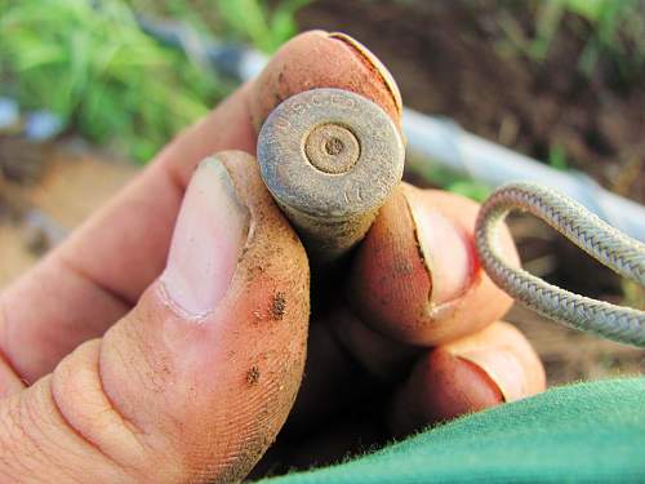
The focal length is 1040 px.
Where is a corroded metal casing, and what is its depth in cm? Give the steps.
Location: (330, 167)
Edges: (327, 89), (334, 260)
Size in pixels = sqrt((334 - 327)^2 + (260 - 89)^2) = 171 px
True size: about 1.6 cm
Distance from the camera = focal length * true size / size in pixels = 1040 * 1.6 / 171 = 9.7 cm
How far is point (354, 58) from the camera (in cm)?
10.9
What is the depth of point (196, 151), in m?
0.136
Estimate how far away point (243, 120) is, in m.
0.130
